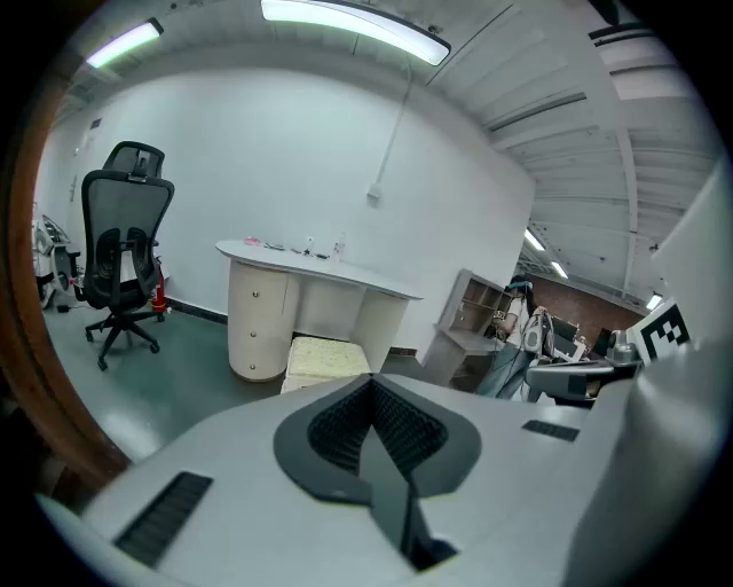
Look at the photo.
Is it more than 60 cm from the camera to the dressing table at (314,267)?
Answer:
Yes.
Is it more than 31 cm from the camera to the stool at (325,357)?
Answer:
Yes.
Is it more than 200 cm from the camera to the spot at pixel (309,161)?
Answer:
No.
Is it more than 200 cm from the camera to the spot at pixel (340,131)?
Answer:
No.
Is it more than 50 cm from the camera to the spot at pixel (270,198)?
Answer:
Yes.
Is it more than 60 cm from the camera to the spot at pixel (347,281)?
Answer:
Yes.
